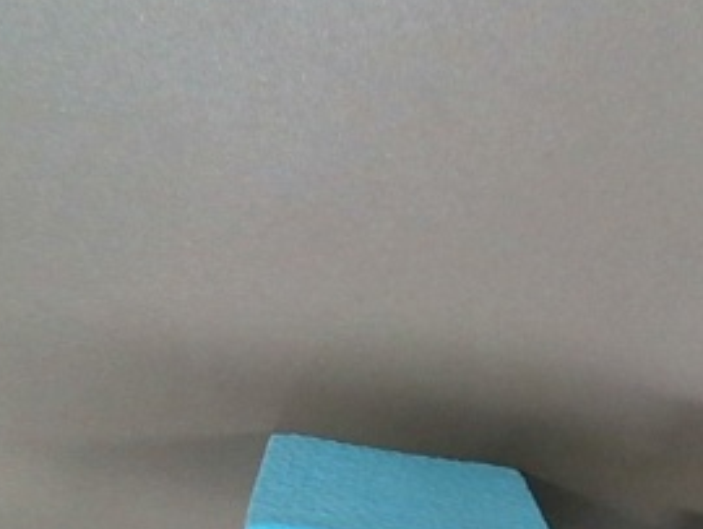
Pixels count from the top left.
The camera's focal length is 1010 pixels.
I'm wondering how far point [412, 517] is from point [532, 381].
A: 2.2 in B: 1.1 in
A: 2.2 in
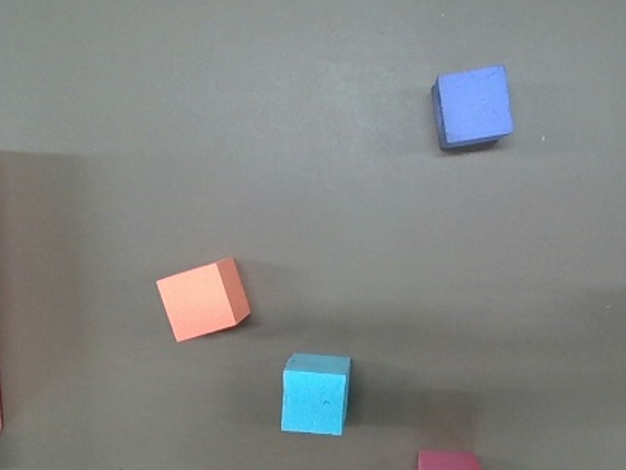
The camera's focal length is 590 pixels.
I'm wondering how far point [134, 339] is from point [352, 103].
A: 8.8 in B: 13.0 in
B: 13.0 in
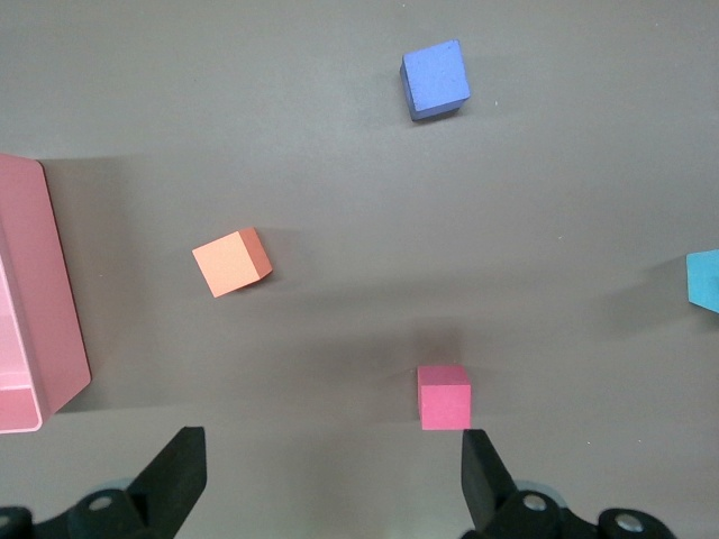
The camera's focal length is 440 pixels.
I'm wondering how far point [610, 177] is from point [427, 442].
A: 16.3 in B: 9.9 in C: 3.6 in D: 6.0 in
A: 16.3 in
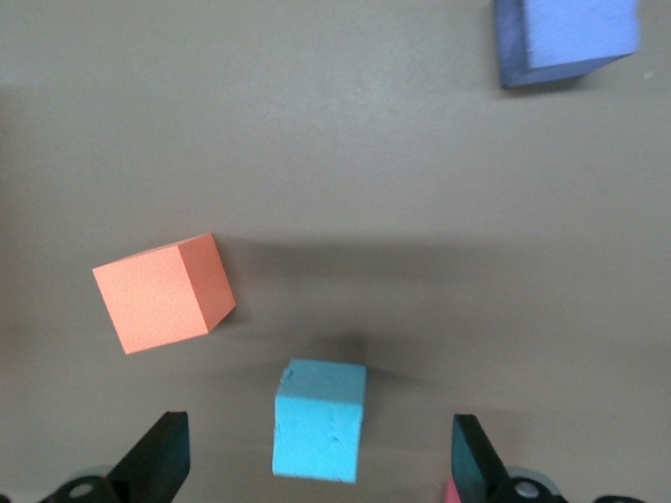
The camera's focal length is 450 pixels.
I'm wondering how far point [76, 211] is from point [89, 4].
A: 5.8 in B: 3.8 in C: 8.8 in D: 2.5 in
A: 5.8 in
